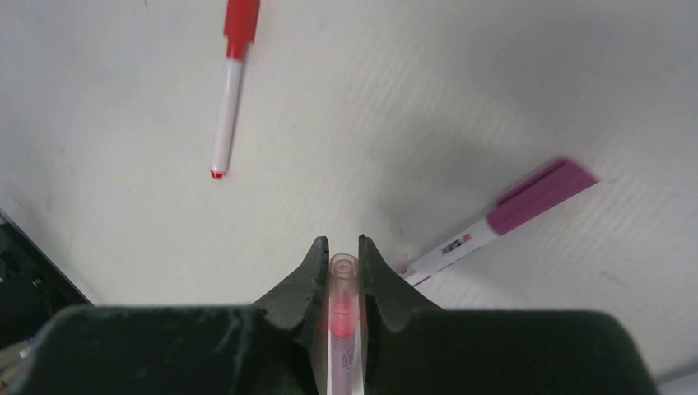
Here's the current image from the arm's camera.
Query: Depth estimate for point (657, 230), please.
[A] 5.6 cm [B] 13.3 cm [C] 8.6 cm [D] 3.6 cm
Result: B
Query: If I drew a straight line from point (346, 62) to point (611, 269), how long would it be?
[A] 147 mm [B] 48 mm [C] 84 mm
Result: A
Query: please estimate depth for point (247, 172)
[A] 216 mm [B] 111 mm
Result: A
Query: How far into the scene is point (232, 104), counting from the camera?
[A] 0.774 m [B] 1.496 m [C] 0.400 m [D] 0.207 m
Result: D
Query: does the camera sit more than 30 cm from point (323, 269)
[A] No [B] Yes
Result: A
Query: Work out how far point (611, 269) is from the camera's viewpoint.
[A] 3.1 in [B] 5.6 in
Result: B
